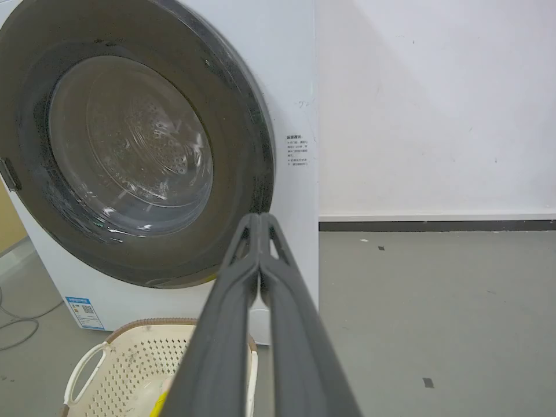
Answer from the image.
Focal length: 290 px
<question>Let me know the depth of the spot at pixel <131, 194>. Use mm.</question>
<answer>546 mm</answer>
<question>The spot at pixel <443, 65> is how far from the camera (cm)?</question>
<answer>79.8 cm</answer>
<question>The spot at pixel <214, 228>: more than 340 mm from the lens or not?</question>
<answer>yes</answer>
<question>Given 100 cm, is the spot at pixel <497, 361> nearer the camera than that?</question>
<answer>yes</answer>
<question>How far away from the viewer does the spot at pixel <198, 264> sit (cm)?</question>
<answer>48.5 cm</answer>
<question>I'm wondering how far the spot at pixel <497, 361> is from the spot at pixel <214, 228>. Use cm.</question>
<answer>64.9 cm</answer>
